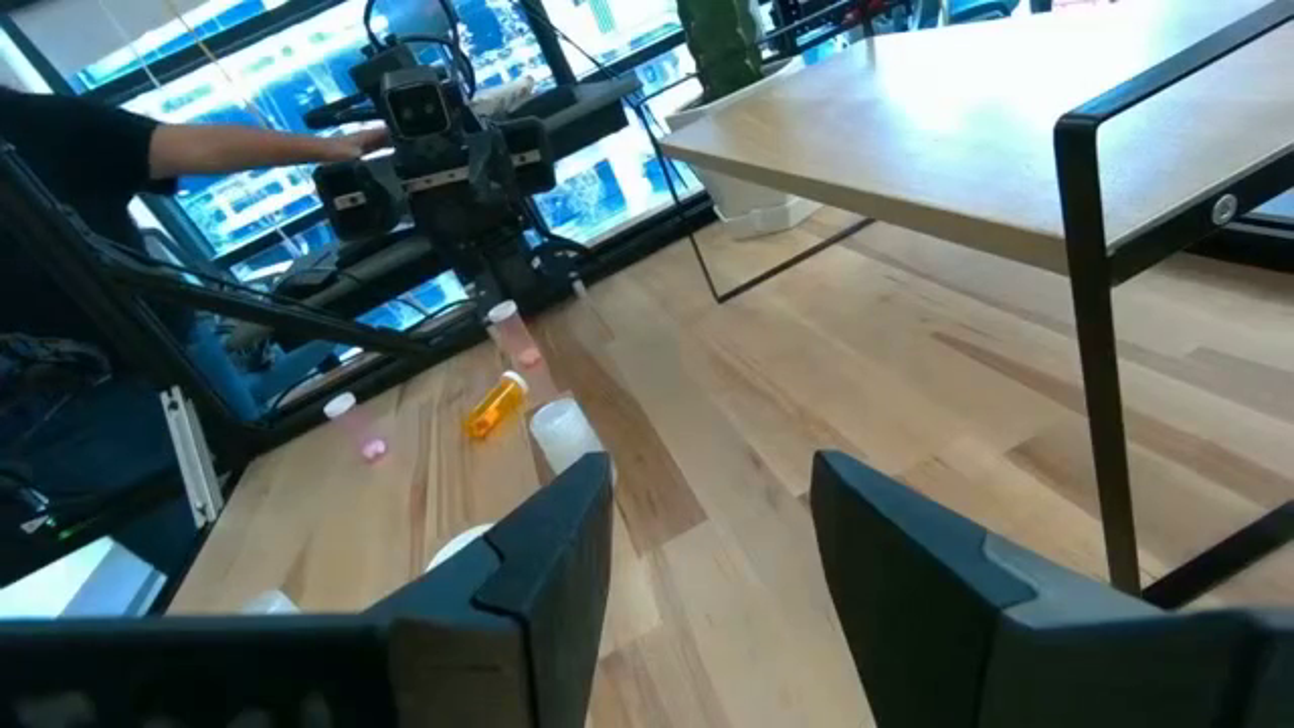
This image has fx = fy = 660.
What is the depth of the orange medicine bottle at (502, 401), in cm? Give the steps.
Real size ≈ 6.4 cm
Edges: (472, 438), (522, 379)
Size in pixels = √((522 − 472)² + (438 − 379)²) = 77 px
Distance from the camera = focal length × real size / size in pixels = 660 × 6.4 / 77 = 54.9 cm
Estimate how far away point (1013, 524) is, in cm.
27.9
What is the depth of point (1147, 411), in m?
0.30
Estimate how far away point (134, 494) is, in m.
0.72
